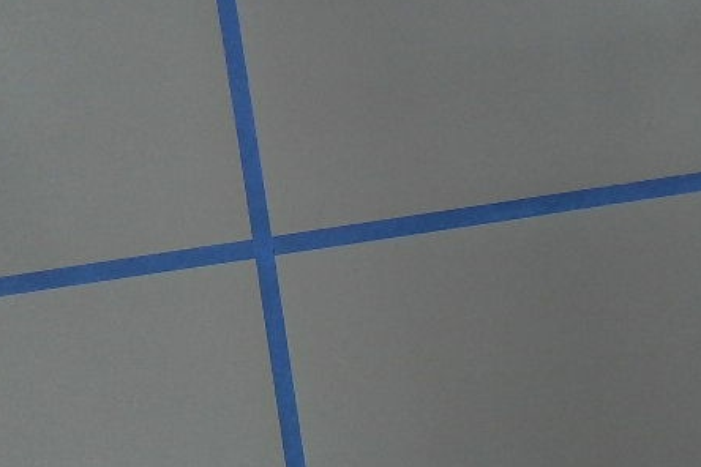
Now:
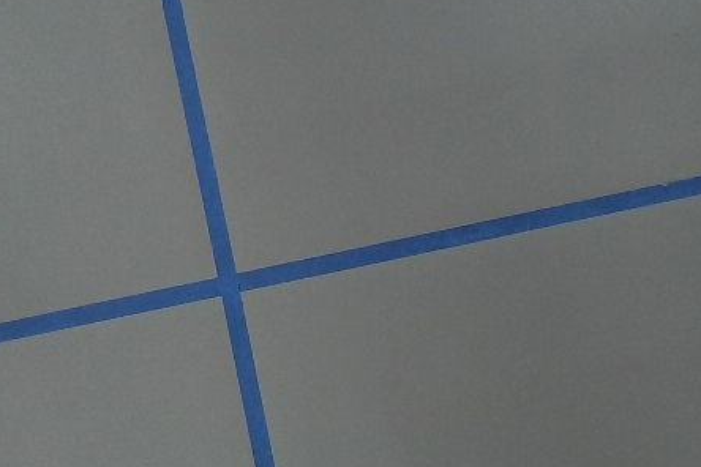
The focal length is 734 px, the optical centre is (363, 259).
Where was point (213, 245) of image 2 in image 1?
[250, 206]
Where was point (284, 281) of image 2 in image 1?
[320, 247]
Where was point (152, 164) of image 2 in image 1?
[191, 120]
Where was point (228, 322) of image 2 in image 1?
[260, 285]
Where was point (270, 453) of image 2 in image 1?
[296, 420]
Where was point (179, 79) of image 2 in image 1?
[223, 34]
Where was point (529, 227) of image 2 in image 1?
[571, 207]
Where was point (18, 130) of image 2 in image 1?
[55, 77]
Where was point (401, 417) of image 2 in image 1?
[430, 391]
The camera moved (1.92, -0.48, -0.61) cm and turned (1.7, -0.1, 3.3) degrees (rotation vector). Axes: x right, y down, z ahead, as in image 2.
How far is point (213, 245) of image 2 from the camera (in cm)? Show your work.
In image 1: (250, 206)
Lens distortion: small
With the camera's turn undone = (250, 206) rotated by (-1.7, 0.1, -3.3) degrees = (249, 234)
Disparity in x = 249 - 213 = 36 px
Pixels from centre = 249 - 363 = -114 px
Depth = (focal length * move right - pixels from centre * move ahead) / disparity = (734 * 1.92 - (-114) * (-0.61)) / 36 = (1409.28 - 69.54) / 36 = 1339.74 / 36 = 37.2 cm
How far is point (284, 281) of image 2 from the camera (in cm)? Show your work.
In image 1: (320, 247)
Lens distortion: small
With the camera's turn undone = (320, 247) rotated by (-1.7, 0.1, -3.3) degrees = (321, 271)
Disparity in x = 321 - 284 = 37 px
Pixels from centre = 321 - 363 = -42 px
Depth = (focal length * move right - pixels from centre * move ahead) / disparity = (734 * 1.92 - (-42) * (-0.61)) / 37 = (1409.28 - 25.62) / 37 = 1383.66 / 37 = 37.4 cm
